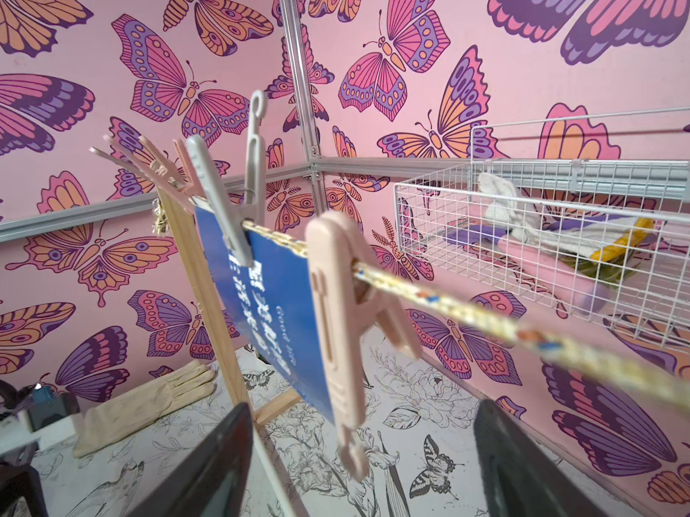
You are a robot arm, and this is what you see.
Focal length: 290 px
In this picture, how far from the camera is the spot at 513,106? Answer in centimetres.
37.3
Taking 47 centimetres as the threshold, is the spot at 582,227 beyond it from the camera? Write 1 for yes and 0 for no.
0
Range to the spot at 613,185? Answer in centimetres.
27.9
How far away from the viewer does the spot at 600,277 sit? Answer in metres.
0.207
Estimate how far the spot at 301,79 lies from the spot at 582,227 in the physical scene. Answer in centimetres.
72.5
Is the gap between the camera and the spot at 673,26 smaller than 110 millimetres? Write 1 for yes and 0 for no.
0
